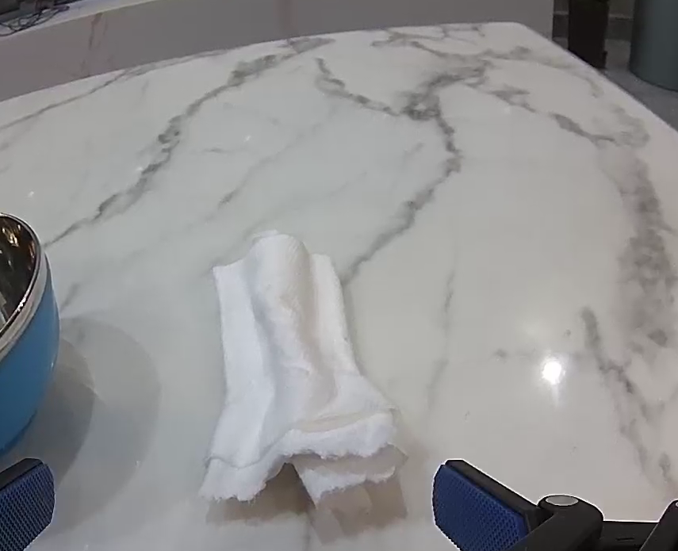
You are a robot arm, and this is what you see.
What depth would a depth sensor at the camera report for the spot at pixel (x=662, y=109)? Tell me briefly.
The spot at pixel (x=662, y=109) appears at a camera distance of 139.7 cm.

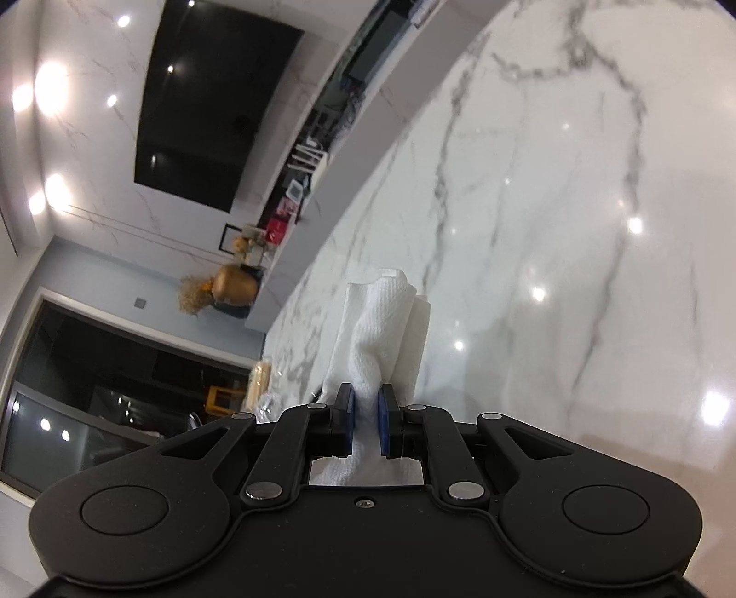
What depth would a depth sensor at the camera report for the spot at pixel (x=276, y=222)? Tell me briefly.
The spot at pixel (x=276, y=222) appears at a camera distance of 202.1 cm.

